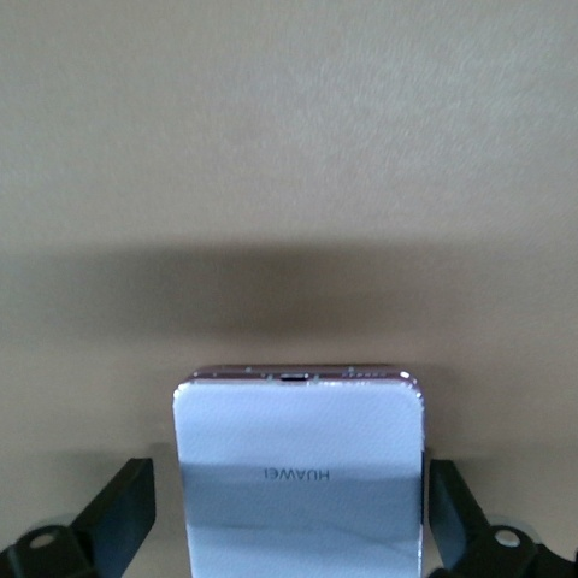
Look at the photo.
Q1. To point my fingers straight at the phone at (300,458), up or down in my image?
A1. The gripper should go up.

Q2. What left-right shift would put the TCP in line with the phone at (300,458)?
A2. Approximately 0.4 cm right.

